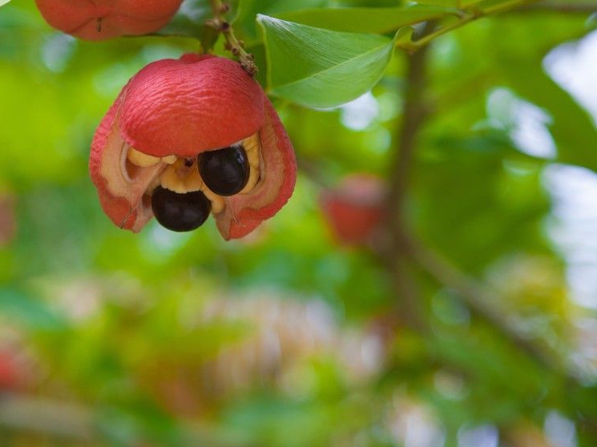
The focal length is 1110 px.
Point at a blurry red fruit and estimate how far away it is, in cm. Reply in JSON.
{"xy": [354, 208], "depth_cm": 84.9}
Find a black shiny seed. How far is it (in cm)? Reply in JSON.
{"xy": [180, 209], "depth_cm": 43.8}
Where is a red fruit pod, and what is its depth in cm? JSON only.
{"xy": [182, 142], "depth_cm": 40.6}
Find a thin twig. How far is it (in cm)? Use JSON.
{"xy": [478, 302], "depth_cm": 79.5}
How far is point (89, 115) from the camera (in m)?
0.993
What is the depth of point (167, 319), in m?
1.036
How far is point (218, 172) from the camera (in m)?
0.417
